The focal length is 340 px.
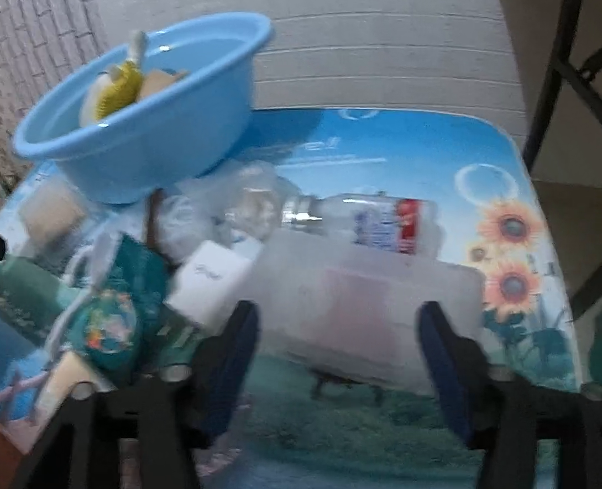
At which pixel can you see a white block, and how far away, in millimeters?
[213,277], 174 millimeters

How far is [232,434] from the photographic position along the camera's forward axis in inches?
5.65

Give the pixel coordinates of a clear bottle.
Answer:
(359, 221)

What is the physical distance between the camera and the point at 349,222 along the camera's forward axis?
174 mm

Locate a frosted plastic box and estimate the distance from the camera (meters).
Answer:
[370, 315], 0.141 meters

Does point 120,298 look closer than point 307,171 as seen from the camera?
Yes

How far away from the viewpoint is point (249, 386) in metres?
0.159

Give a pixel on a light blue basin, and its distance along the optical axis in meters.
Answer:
[132, 172], 0.217 meters

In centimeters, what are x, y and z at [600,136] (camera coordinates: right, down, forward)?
(79.3, -27.7, 60.8)

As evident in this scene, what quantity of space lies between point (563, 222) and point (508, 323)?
0.841 meters

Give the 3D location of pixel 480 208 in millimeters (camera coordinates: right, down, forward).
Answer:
(121, -23, 207)

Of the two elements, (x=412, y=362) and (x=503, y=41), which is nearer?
(x=412, y=362)

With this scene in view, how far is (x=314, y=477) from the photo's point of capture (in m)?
0.126

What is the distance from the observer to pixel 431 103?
2.304 ft

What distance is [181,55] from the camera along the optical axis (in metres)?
0.330

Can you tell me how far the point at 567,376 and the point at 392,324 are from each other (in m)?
0.104

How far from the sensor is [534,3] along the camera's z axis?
1.414ft

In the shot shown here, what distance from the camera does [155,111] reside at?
0.558ft

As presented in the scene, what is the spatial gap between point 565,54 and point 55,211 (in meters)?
0.810

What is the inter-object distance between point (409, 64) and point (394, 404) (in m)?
0.706

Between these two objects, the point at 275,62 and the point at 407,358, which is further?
the point at 275,62
